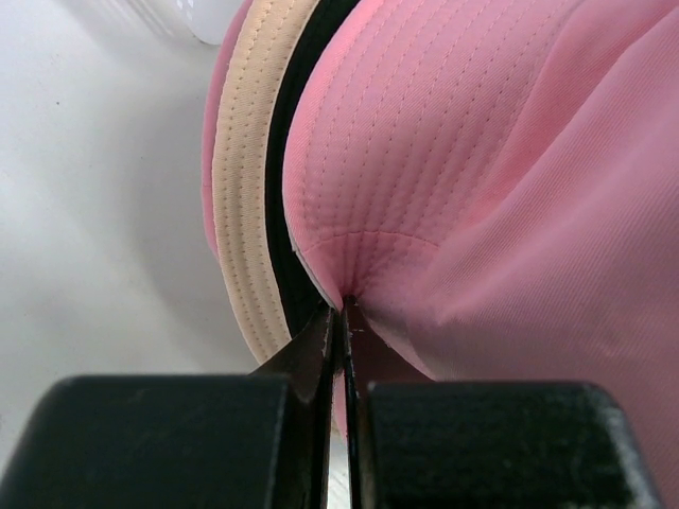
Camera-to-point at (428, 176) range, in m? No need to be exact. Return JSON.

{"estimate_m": 0.15}

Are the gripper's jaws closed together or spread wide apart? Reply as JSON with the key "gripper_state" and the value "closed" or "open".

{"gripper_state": "closed"}

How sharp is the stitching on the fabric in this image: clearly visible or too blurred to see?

Clearly visible

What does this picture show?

A dark two-fingered gripper is pinching the edge of a pink stitched fabric hat that lies over beige, black and pink brims on a whitish surface.

